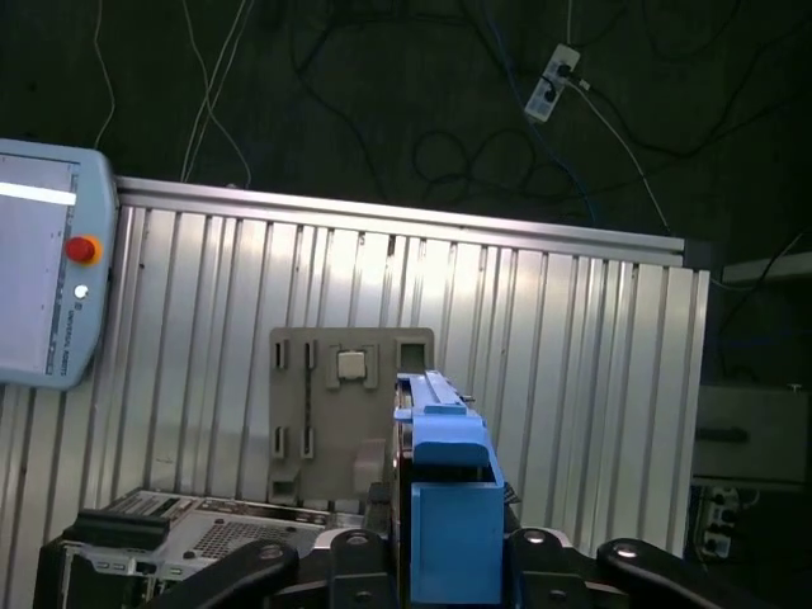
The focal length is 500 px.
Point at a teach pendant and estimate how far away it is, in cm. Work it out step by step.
Location: (51, 281)
Edge pixels: (58, 146), (58, 388)
Size in pixels = 388 − 146 = 242 px
Physical size ≈ 29.6 cm
Depth = focal length × physical size / size in pixels = 500 × 29.6 / 242 = 61.2 cm
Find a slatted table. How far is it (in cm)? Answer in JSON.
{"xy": [596, 379], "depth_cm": 64.8}
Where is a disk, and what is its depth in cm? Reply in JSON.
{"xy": [449, 508], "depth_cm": 11.3}
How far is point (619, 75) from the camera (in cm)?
149.3
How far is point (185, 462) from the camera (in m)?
0.640
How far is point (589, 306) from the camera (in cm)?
65.1
